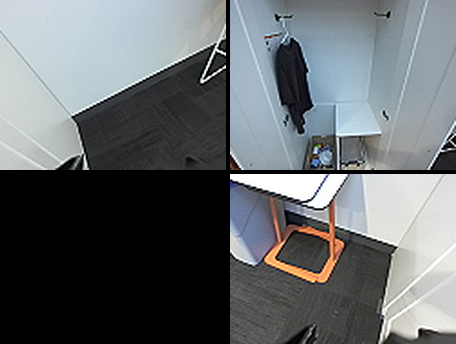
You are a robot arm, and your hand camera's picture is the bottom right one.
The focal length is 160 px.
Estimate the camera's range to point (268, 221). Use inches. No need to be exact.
Close to 40 in.

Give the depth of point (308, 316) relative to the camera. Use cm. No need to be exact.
About 97 cm.

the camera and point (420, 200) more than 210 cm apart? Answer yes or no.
no

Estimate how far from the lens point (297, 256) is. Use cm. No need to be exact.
It's roughly 120 cm from the lens.

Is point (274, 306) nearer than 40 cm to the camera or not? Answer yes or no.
no

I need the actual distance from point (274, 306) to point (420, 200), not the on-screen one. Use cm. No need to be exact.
Best guess: 107 cm.

